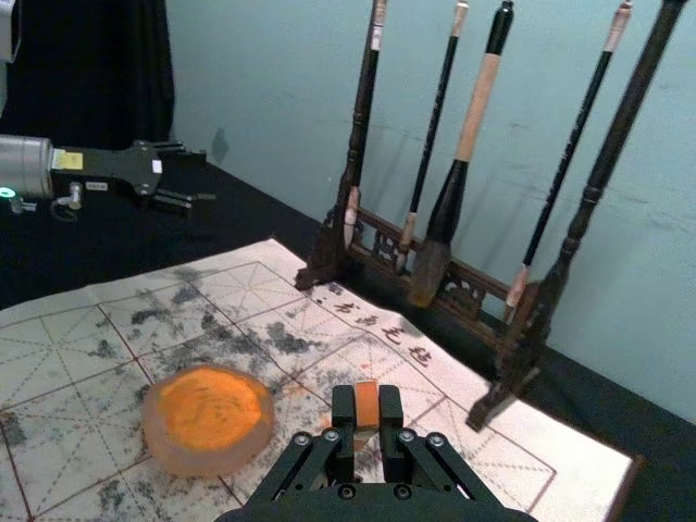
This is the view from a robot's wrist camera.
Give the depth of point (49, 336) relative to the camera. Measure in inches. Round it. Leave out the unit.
15
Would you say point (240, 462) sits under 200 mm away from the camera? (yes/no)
no
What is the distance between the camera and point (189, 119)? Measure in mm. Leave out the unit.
929
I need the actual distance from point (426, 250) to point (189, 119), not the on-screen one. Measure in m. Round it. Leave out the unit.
0.75
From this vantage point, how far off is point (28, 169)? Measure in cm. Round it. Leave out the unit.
38
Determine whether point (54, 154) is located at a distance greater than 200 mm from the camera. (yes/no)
yes
